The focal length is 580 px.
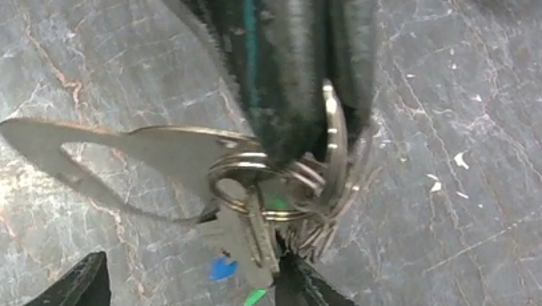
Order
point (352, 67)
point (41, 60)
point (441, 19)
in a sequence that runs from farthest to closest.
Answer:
1. point (441, 19)
2. point (41, 60)
3. point (352, 67)

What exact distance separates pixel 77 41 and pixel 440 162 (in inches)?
9.46

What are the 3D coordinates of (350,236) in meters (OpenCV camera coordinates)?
(0.047, 0.051, 0.354)

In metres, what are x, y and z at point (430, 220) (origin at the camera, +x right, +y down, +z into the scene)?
(0.097, 0.042, 0.368)

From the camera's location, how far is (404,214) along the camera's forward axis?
14.39 inches

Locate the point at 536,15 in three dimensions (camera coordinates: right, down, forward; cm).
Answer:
(18.0, -9.4, 43.0)

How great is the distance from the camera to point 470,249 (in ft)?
1.21

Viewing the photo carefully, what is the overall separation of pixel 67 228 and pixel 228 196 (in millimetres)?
224

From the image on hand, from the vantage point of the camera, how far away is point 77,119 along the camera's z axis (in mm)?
339

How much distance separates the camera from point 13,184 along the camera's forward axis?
31.9 centimetres

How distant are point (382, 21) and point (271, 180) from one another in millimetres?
314

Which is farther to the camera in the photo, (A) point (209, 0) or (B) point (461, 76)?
(B) point (461, 76)

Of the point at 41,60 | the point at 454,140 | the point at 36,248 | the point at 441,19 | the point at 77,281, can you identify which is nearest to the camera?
the point at 77,281

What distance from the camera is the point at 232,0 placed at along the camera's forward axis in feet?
0.29

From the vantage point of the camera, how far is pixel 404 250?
1.176 feet

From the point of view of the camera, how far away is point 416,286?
0.35 metres

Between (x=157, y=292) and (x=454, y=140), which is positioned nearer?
(x=157, y=292)

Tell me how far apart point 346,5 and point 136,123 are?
281 millimetres

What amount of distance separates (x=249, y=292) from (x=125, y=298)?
0.07 m

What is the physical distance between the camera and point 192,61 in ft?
1.20

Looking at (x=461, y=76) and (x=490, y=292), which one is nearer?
(x=490, y=292)

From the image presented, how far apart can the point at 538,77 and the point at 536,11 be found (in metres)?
0.05

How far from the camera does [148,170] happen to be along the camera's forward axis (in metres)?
0.34
